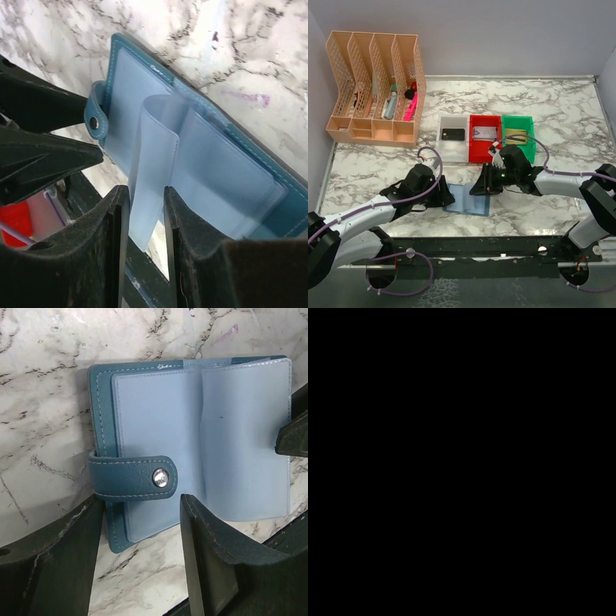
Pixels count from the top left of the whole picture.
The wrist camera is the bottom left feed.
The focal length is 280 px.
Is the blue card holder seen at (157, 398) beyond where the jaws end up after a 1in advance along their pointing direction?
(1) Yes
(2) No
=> 1
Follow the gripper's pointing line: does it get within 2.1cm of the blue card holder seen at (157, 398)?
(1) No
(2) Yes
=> 1
